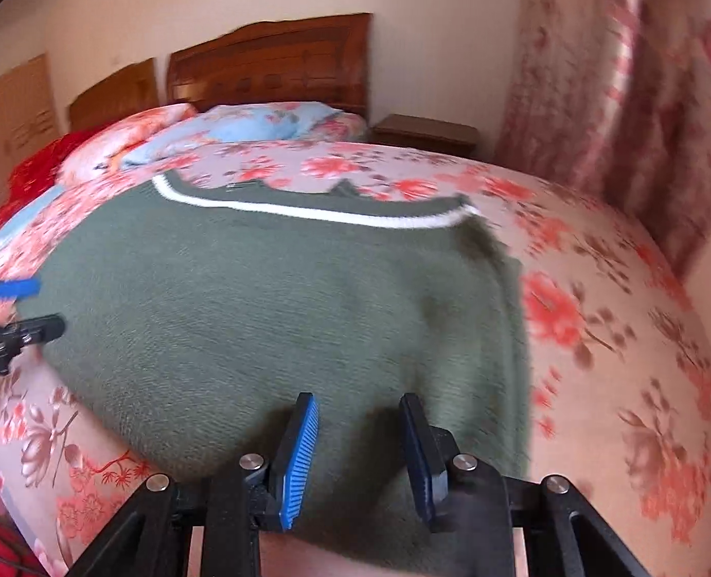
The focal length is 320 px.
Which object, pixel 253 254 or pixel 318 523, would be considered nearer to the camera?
pixel 318 523

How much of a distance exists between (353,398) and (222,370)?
2.46 inches

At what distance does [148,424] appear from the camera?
0.112m

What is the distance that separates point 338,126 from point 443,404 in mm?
1388

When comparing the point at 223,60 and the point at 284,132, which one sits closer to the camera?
the point at 284,132

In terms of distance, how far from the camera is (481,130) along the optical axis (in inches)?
54.39

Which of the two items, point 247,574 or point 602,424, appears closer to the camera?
point 247,574

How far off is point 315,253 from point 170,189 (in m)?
0.224

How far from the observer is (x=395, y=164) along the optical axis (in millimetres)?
384

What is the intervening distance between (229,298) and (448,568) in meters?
0.171

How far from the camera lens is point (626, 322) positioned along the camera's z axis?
7.32 inches

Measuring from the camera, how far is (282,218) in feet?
0.792

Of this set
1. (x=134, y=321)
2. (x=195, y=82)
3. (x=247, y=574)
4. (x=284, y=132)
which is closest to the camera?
(x=247, y=574)

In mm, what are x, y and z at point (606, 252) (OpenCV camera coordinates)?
(264, -45, 256)

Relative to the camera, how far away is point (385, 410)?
0.398ft

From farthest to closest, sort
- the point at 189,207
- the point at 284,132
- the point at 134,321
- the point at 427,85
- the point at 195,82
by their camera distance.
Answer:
1. the point at 195,82
2. the point at 427,85
3. the point at 284,132
4. the point at 189,207
5. the point at 134,321

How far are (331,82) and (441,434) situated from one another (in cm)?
170.9

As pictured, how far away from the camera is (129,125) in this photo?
0.965 m

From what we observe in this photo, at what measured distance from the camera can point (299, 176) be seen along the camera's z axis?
1.164ft

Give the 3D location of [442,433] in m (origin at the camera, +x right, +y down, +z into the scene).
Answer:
(0.027, 0.045, 0.088)

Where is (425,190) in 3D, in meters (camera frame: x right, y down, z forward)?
(0.075, -0.107, 0.325)

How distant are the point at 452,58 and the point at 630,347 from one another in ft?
5.175

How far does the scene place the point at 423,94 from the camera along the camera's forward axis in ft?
4.511
